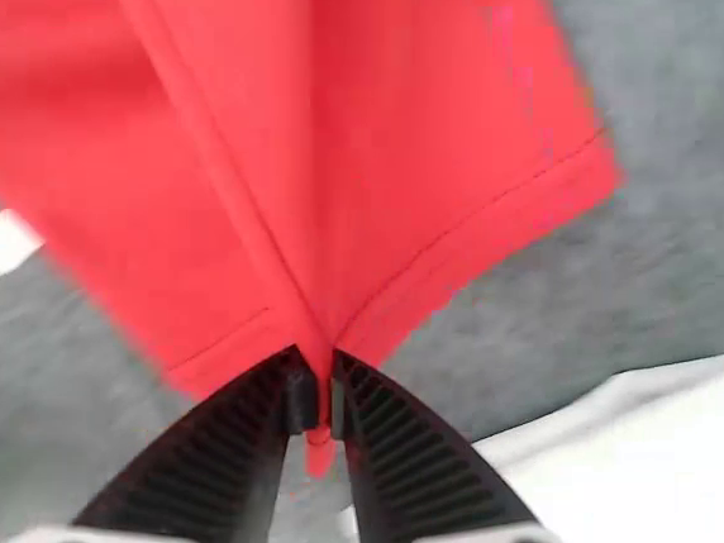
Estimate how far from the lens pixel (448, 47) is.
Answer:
16.0 cm
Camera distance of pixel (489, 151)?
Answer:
17.3 cm
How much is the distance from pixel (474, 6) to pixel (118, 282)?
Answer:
13.8 cm
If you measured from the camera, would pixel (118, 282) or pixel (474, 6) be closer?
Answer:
pixel (474, 6)
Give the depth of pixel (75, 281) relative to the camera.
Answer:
19.5 cm
